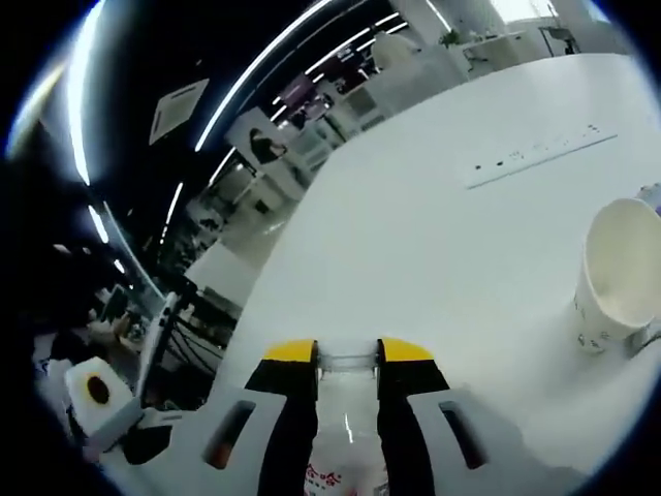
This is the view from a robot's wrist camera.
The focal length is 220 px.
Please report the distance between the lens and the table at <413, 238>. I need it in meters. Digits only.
0.256
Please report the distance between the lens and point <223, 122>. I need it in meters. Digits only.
3.803
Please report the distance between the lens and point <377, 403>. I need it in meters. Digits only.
0.146
